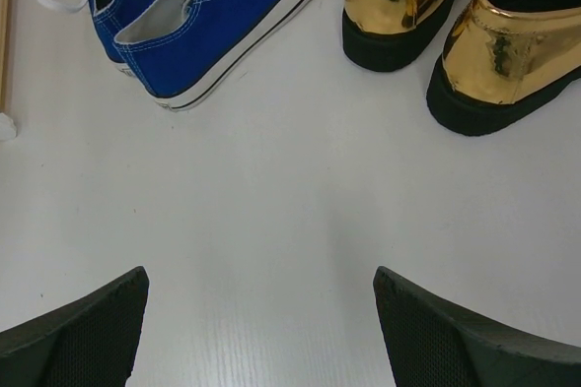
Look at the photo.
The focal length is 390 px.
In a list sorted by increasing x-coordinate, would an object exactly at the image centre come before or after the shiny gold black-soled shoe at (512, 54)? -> before
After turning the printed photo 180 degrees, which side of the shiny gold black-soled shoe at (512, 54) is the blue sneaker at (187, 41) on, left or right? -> right
